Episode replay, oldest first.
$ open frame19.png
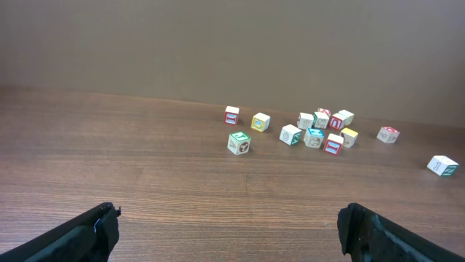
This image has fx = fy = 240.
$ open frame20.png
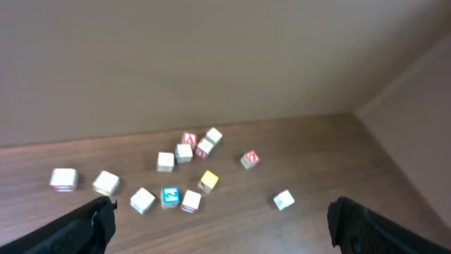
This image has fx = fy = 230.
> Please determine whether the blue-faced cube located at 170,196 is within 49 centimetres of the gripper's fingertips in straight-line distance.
Yes.
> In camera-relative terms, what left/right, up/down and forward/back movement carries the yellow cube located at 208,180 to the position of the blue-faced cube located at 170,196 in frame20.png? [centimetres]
left by 7, down by 2 and back by 5
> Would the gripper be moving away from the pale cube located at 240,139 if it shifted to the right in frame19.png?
No.
